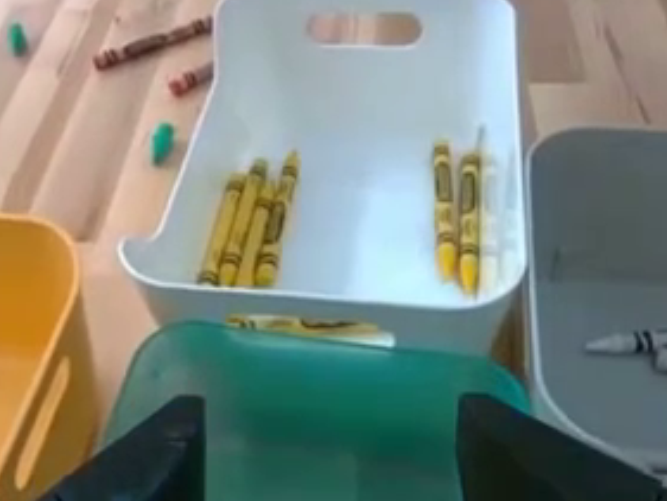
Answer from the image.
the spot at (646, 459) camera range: 288 mm
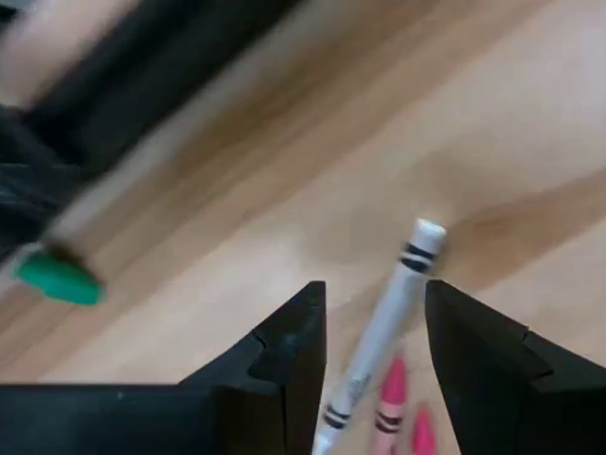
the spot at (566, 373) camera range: 57 mm
